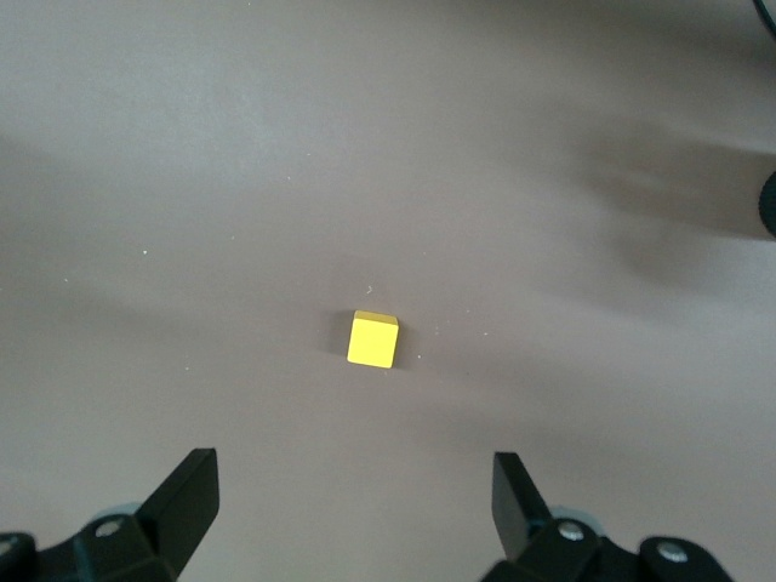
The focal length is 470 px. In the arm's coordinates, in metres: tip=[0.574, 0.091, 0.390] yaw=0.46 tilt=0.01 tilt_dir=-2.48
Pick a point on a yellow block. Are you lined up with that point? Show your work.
Yellow block: at (376, 330)
Spot straight below the gripper: (383, 303)
Offset right in the picture ≈ -0.007 m
Offset up in the picture ≈ -0.021 m
Picture right, in the arm's axes = (cos(yaw), sin(yaw)) = (cos(0.46), sin(0.46)) = (0.896, 0.444)
Picture up, in the arm's axes = (-sin(yaw), cos(yaw)) = (-0.444, 0.896)
Move = offset right × picture right + offset up × picture up = -0.007 × (0.896, 0.444) + (-0.021) × (-0.444, 0.896) = (0.003, -0.022) m
New position = tip + move = (0.574, 0.091) + (0.003, -0.022) = (0.577, 0.069) m
Distance to move = √(0.003² + (-0.022)²) = 0.022 m
Lined up (within 0.02 m)? 0.022 ≥ 0.02, so no
